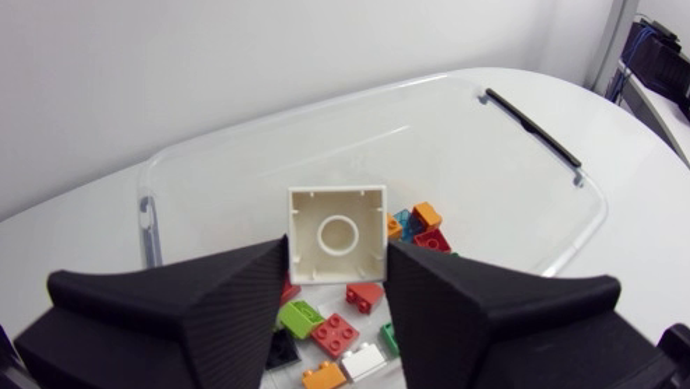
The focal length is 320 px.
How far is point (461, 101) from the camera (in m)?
0.268
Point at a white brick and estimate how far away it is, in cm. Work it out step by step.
Pixel: (335, 230)
Edge pixels: (289, 236), (386, 234)
Apparent size = sqrt((386 - 289)^2 + (236 - 234)^2) = 97 px
Actual size ≈ 3.1 cm
Distance from the camera = focal length * actual size / apparent size = 320 * 3.1 / 97 = 10.2 cm
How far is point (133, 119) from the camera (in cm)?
41.0
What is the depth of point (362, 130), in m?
0.255
